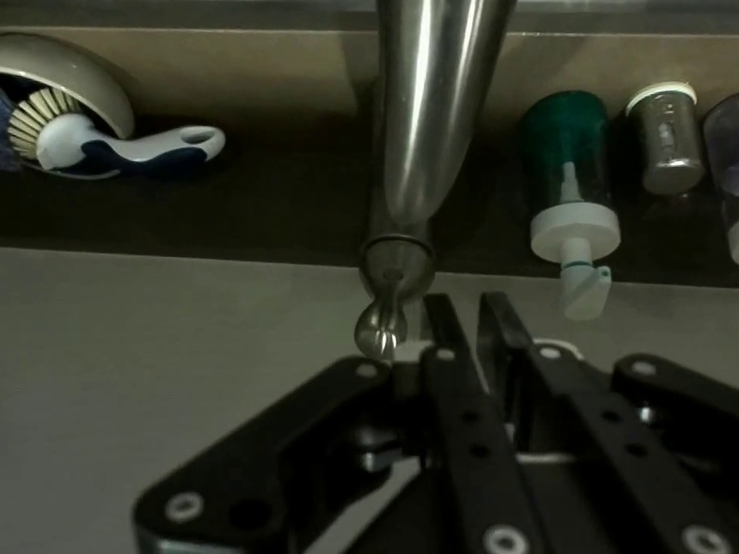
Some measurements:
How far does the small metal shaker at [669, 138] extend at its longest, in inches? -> about 3.2in
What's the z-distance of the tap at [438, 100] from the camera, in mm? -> about 189mm
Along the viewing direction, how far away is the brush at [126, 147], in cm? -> about 44.2cm
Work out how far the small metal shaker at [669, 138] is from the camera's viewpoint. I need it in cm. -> about 39.0cm
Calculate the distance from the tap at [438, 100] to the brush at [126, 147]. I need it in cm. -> about 33.3cm
